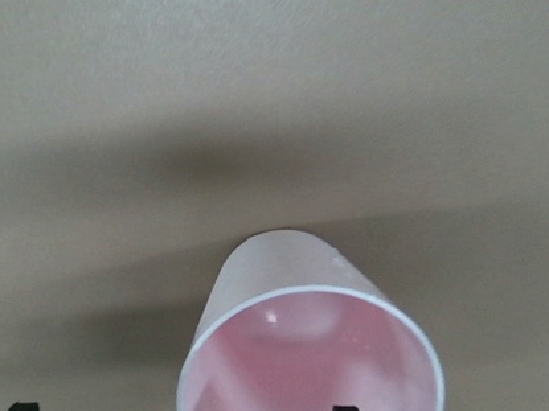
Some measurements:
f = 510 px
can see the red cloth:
no
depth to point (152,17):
18.9 centimetres
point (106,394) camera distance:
23.0 centimetres
